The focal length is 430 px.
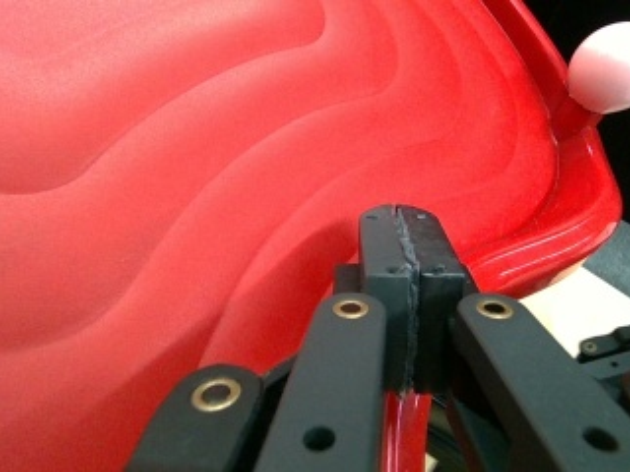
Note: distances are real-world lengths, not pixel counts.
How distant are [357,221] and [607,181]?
0.104 metres

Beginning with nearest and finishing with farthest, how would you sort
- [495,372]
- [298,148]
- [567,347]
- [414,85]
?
[495,372], [298,148], [414,85], [567,347]

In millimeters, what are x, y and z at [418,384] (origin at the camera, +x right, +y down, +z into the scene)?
(21, 30, 84)

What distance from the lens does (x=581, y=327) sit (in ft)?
1.571

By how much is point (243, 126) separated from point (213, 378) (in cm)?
7.0

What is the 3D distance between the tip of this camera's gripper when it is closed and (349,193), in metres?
0.022

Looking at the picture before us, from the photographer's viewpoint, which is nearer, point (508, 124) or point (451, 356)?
point (451, 356)

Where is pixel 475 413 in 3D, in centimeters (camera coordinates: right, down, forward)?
(2.7, 3.0, 7.0)

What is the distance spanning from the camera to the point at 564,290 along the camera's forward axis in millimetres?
508

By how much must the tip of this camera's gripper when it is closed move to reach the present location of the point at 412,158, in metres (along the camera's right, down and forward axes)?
(0.011, -0.031, 0.023)

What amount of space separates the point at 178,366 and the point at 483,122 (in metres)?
0.128

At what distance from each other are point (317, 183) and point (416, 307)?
0.161 feet

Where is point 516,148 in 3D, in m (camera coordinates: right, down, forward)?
(0.077, -0.033, 0.156)

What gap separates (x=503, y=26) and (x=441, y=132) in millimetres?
70

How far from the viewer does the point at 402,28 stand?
144 mm

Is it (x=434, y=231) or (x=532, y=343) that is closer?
(x=532, y=343)

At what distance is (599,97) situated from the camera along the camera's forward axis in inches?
5.89

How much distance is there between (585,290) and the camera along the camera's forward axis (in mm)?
512

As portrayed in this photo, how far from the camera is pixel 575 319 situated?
0.484 metres

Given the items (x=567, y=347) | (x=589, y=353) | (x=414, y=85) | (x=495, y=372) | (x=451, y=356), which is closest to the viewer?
(x=495, y=372)

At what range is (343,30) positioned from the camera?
13.2 centimetres

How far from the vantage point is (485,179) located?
144 millimetres

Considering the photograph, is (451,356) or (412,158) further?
(412,158)

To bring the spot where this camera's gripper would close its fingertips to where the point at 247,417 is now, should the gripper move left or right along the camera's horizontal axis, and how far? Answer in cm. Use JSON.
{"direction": "left", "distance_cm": 2.9}

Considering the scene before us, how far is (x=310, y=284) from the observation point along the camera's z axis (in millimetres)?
102

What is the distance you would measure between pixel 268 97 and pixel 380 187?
4.1 cm

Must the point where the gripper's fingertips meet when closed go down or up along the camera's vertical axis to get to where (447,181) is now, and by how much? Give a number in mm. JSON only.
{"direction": "up", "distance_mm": 24}
